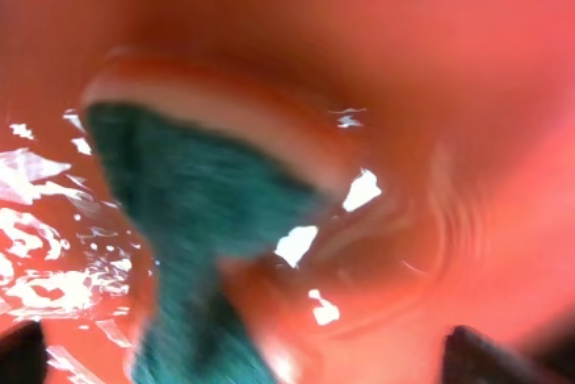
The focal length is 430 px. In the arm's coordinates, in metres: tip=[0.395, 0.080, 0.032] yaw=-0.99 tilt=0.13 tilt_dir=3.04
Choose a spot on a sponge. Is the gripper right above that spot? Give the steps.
Sponge: pixel (208, 360)
Spot straight below the gripper: (253, 251)
Offset right in the image ≈ -0.010 m
Offset up in the image ≈ -0.019 m
Image right, in the arm's axes = (cos(yaw), sin(yaw)) = (cos(-0.99), sin(-0.99)) = (0.549, -0.836)
Image up, in the arm's axes = (-sin(yaw), cos(yaw)) = (0.836, 0.549)
Move = offset right · image right + offset up · image up = -0.010 · (0.549, -0.836) + (-0.019) · (0.836, 0.549) = (-0.021, -0.002) m
Target = tip + move = (0.395, 0.080) + (-0.021, -0.002) = (0.374, 0.078) m
Distance to move = √((-0.021)² + (-0.002)²) = 0.021 m
Lined up (within 0.02 m)? 0.021 ≥ 0.02, so no
